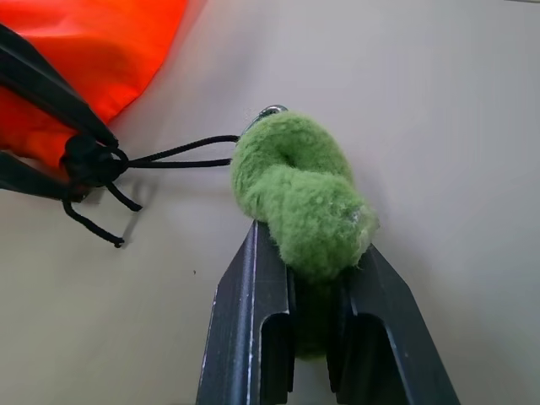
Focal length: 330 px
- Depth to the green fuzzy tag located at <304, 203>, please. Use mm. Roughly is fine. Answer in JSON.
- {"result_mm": 66}
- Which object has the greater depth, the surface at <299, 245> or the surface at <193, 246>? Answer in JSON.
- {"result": "surface at <193, 246>"}
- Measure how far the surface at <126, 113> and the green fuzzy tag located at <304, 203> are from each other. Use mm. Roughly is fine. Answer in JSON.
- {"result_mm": 124}
